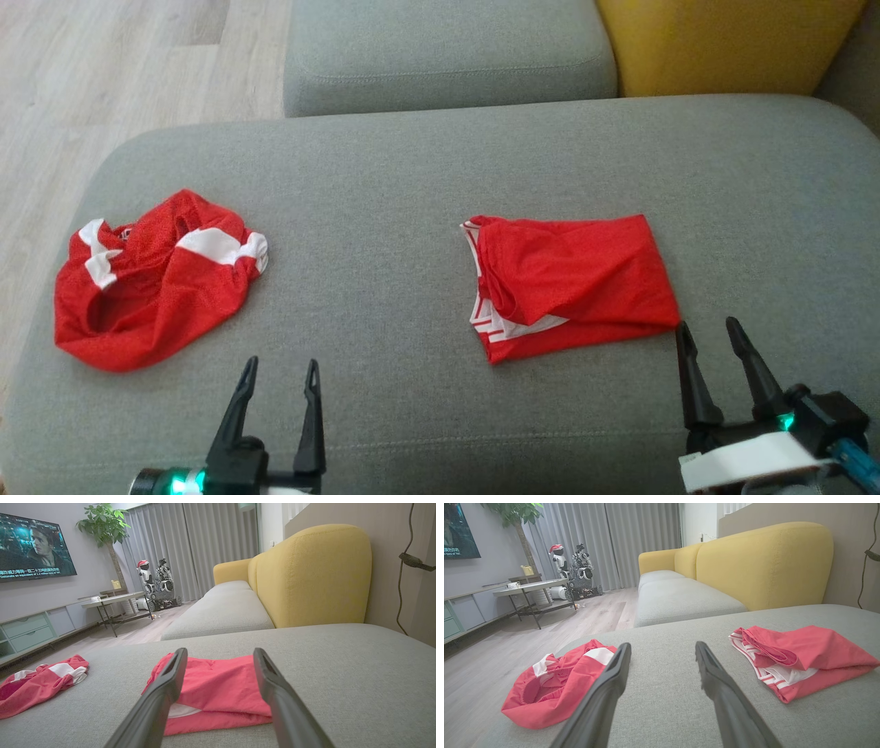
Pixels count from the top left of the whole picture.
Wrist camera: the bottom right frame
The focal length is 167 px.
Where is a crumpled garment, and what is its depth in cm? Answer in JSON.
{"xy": [556, 683], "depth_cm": 33.8}
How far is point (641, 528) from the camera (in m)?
3.358
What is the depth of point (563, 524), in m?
3.174
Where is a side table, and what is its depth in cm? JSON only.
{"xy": [529, 586], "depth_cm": 171.0}
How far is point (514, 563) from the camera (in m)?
2.637
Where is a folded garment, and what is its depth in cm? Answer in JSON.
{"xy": [801, 660], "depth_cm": 26.4}
